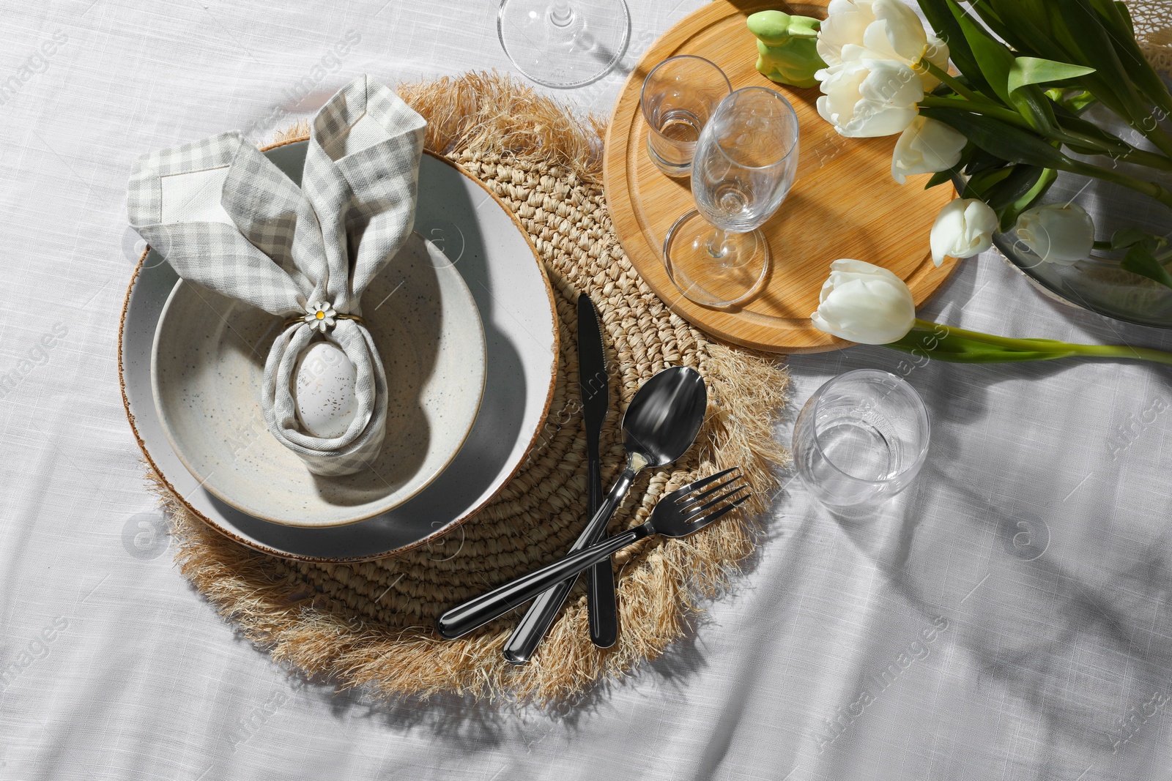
The estimated depth of the woven rattan placemat from the camera is 23 inches.
The straight-line distance between the white speckled bowl near <234, 377> and the gray ceramic plate near <499, 410> is 6 inches.
The 3D distance between the checkered linen napkin near <296, 241> and the woven rattan placemat near <549, 481> comes to 8 inches.
The camera is separated from the checkered linen napkin by 19 inches.
Looking through the camera, the black fork is about 22 inches away.
